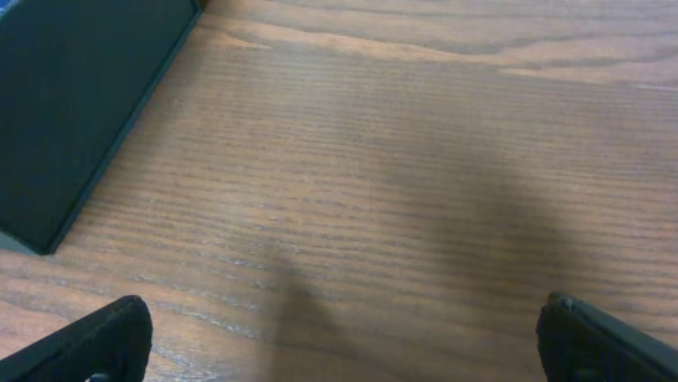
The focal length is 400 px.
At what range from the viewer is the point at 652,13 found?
263mm

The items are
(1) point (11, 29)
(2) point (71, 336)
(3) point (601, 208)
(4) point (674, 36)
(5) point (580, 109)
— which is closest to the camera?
(2) point (71, 336)

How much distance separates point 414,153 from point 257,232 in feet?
0.282

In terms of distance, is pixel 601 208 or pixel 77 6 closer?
pixel 77 6

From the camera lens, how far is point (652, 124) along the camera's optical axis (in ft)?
0.693

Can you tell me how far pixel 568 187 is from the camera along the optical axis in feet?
0.626

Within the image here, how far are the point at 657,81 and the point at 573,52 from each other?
0.159ft

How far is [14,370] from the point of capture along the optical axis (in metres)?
0.061

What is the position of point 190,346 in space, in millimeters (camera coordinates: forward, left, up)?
(154, 56, -59)

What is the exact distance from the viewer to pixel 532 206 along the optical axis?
186mm

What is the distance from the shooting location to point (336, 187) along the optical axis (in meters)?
0.191

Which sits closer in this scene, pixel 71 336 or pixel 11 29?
pixel 71 336

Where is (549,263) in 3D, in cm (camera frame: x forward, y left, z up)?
(17.1, -9.0, -3.1)

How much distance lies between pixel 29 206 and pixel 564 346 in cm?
18.8

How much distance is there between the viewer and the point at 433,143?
0.205 meters

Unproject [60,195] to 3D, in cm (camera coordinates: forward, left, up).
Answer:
(17.3, 12.1, -0.2)

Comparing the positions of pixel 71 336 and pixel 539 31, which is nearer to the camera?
pixel 71 336

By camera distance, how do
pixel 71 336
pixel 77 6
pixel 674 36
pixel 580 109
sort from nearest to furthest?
1. pixel 71 336
2. pixel 77 6
3. pixel 580 109
4. pixel 674 36

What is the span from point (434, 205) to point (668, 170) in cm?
12.0

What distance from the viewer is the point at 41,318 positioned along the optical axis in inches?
6.28

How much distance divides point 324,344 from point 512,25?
227mm

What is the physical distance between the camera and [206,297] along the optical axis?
16.4 centimetres

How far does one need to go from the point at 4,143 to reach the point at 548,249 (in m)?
0.218
